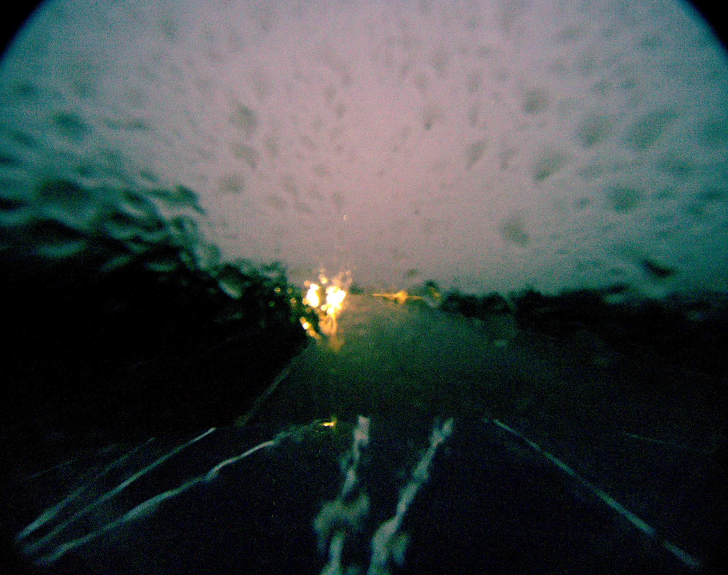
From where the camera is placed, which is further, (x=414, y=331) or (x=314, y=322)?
(x=314, y=322)

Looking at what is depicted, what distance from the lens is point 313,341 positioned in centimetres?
831

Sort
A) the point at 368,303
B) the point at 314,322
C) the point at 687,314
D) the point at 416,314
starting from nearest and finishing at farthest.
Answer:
the point at 314,322 < the point at 416,314 < the point at 368,303 < the point at 687,314

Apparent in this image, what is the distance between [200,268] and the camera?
8001 mm

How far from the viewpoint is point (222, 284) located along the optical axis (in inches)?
571

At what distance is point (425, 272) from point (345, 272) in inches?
38.8

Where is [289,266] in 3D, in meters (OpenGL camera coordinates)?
(-9.30, 2.93, -31.23)

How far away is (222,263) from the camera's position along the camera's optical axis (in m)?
12.7

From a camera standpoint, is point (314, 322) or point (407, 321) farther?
point (314, 322)

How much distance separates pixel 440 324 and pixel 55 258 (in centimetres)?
1166

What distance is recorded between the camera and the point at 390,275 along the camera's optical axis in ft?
9.26

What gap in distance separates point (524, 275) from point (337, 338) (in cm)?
706

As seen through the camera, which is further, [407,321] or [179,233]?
[407,321]

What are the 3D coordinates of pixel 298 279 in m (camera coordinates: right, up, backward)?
(-8.24, 1.34, -31.53)

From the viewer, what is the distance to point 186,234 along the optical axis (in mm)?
8010

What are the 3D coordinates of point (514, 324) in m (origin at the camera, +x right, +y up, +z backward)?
(5.97, -1.37, -10.28)

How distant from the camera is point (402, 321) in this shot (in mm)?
12169

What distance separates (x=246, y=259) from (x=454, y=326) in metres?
10.6

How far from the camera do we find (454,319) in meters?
12.4

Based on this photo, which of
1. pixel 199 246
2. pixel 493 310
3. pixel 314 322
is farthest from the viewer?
pixel 314 322

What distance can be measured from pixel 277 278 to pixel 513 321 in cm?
2543

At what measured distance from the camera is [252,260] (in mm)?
13166

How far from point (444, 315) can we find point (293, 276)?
23.4 metres
